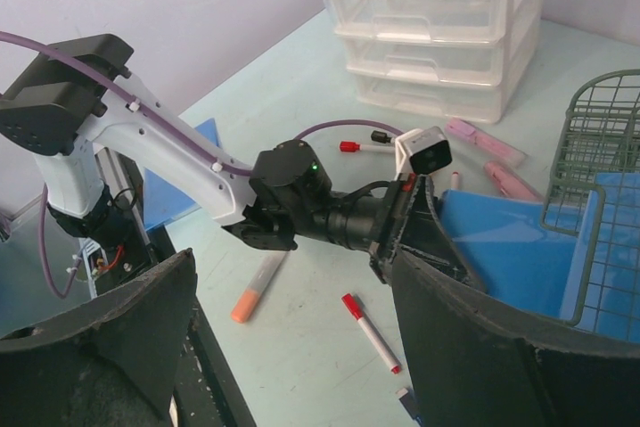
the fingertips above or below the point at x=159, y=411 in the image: Above.
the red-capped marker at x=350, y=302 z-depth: 46 centimeters.
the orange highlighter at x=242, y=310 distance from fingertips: 38 centimeters.
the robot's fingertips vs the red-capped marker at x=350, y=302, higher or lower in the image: Higher.
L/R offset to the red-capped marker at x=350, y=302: 7 centimeters right.
